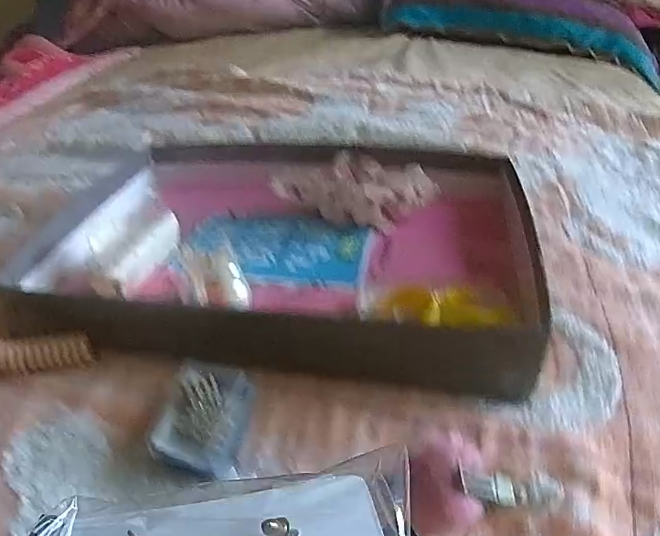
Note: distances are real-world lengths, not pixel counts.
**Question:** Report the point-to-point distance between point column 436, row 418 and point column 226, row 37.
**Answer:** approx. 1.286 m

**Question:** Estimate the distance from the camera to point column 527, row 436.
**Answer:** approx. 0.229 m

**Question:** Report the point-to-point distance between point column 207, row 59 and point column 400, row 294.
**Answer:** approx. 0.940 m

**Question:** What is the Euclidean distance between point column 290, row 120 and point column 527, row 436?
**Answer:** approx. 0.471 m

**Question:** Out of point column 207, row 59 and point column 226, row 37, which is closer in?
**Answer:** point column 207, row 59

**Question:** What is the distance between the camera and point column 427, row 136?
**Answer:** approx. 0.576 m

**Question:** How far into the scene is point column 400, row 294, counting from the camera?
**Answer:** approx. 0.296 m

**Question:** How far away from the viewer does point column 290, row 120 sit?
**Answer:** approx. 0.617 m

